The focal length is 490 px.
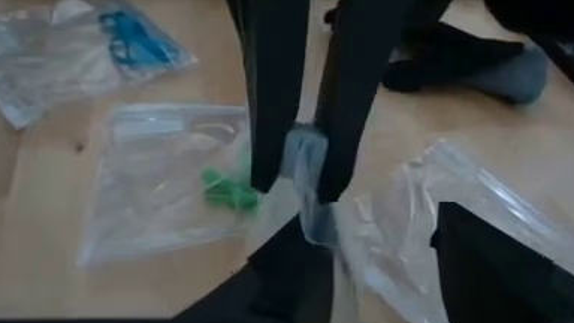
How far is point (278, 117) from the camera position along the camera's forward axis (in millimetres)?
95

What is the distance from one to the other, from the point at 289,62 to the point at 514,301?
0.06m

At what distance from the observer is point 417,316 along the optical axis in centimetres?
29.0

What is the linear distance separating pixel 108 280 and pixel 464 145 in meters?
0.29

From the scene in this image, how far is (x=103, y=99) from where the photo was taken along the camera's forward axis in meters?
0.39

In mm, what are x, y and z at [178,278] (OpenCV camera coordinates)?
(-62, 68, 294)

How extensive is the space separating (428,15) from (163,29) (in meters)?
0.38

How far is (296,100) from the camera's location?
0.10 m

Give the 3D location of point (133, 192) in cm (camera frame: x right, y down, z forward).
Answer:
(-10.0, 2.0, 33.3)

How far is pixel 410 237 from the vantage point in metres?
0.33

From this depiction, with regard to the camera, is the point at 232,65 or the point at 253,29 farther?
the point at 232,65

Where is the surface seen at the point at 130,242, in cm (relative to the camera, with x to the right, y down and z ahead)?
(-9.4, 4.9, 30.7)

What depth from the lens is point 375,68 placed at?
9.6 centimetres

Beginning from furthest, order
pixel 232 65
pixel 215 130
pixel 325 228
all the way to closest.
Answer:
pixel 232 65
pixel 215 130
pixel 325 228

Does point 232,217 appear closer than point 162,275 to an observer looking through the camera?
No

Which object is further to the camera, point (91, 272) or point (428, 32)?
point (428, 32)

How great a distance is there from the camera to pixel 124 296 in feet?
0.93

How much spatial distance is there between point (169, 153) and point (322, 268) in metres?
0.30

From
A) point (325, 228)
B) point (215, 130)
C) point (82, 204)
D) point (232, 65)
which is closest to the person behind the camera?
point (325, 228)

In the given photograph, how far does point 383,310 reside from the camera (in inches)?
11.47

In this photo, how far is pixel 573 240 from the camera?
343 millimetres

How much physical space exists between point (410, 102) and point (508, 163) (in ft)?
0.33

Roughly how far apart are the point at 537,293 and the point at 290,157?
49 millimetres
